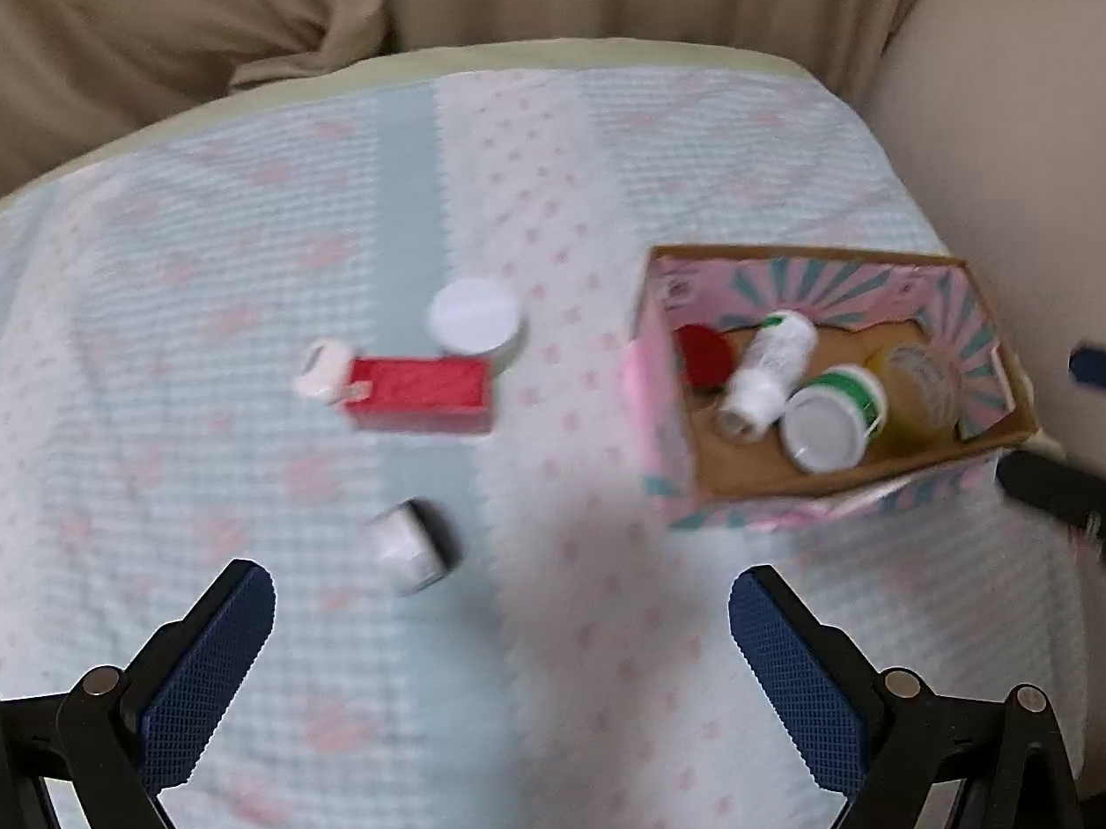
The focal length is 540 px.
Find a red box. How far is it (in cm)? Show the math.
Position in the image: (388, 393)
Edge pixels: (344, 395), (490, 395)
Apparent span = 490 - 344 = 146 px
True span: about 10.2 cm
Depth = focal length * true span / apparent span = 540 * 10.2 / 146 = 37.7 cm
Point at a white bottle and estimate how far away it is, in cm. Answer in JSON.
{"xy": [770, 373], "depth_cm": 34.6}
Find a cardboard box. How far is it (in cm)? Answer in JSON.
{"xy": [867, 302], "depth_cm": 36.8}
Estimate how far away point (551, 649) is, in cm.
32.5
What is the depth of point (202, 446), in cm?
38.9
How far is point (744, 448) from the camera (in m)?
0.369
